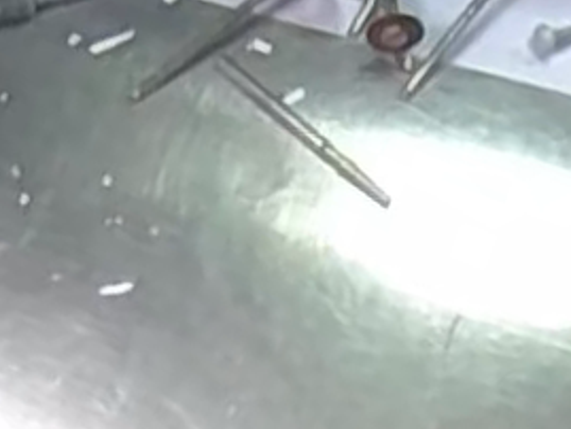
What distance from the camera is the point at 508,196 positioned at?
0.800 ft

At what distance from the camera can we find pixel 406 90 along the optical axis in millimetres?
255

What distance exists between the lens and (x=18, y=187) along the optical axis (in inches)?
9.51

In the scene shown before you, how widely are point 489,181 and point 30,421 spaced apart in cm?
9.2

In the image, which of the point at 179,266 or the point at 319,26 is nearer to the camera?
the point at 179,266

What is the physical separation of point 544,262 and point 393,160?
0.033 meters

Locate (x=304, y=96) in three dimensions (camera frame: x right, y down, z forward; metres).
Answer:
(0.004, -0.022, 0.251)

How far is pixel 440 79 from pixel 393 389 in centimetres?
6.4

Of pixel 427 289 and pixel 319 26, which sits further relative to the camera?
pixel 319 26

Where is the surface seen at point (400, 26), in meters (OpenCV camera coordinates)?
(0.022, -0.035, 0.248)

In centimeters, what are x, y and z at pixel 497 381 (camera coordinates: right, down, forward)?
(3.6, 2.8, 22.7)

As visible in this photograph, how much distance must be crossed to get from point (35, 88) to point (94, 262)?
38mm

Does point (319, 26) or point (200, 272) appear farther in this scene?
point (319, 26)

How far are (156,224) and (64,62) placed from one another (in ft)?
0.127

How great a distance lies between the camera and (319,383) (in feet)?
0.744

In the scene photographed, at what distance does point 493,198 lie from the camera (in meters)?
0.244

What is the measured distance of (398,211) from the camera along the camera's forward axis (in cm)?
24.1

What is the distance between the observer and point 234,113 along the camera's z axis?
249mm

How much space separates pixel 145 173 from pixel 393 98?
50 millimetres

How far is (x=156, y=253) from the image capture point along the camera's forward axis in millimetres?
237

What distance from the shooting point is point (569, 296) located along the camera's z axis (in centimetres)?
23.5
